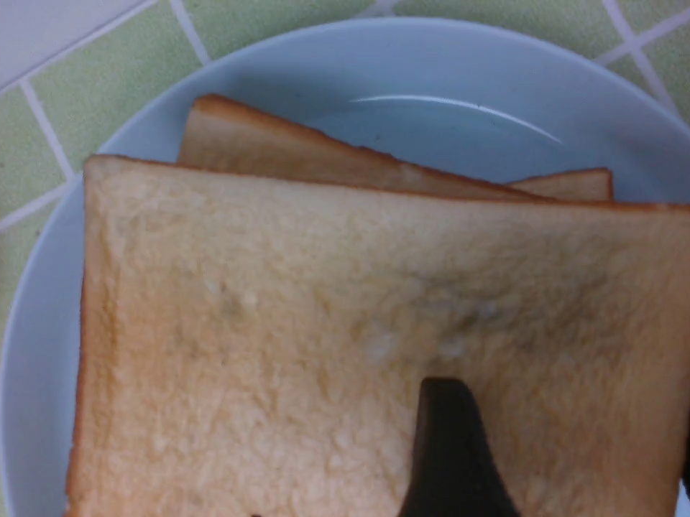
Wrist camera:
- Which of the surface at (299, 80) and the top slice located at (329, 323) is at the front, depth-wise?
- The top slice located at (329, 323).
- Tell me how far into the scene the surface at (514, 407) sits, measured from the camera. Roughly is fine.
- 12 cm.
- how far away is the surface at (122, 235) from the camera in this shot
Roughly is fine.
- 12 cm.
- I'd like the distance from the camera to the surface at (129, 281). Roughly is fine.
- 12 cm.
